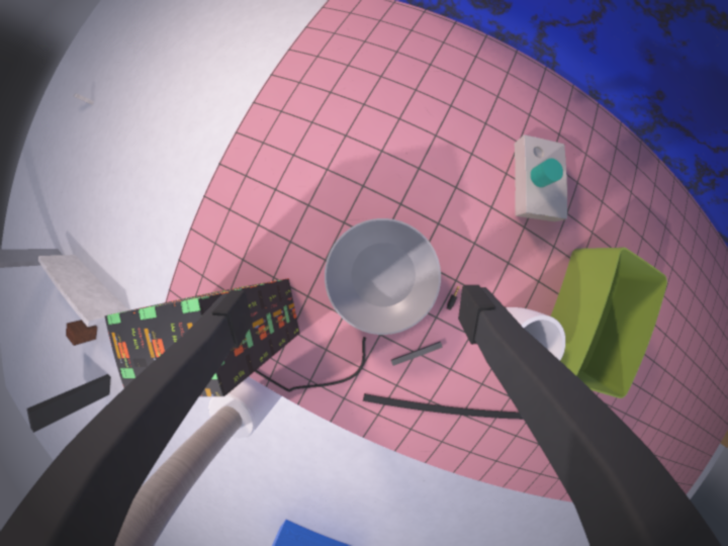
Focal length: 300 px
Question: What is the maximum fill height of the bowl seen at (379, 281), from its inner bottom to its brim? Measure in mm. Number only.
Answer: 41

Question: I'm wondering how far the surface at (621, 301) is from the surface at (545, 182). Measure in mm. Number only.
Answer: 240

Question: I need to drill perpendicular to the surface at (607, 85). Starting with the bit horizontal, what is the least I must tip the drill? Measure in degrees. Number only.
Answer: 0

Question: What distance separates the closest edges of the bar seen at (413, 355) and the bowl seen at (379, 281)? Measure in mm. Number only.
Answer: 53

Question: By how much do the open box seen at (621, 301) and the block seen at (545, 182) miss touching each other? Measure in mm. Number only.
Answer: 54

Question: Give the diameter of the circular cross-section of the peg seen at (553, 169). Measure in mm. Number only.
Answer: 30

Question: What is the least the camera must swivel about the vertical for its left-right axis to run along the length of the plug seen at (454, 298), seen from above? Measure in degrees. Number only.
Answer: 67

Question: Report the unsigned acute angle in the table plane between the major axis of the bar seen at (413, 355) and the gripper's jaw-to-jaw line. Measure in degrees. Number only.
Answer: 20

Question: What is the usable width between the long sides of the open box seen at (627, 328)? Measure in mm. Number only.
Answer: 111

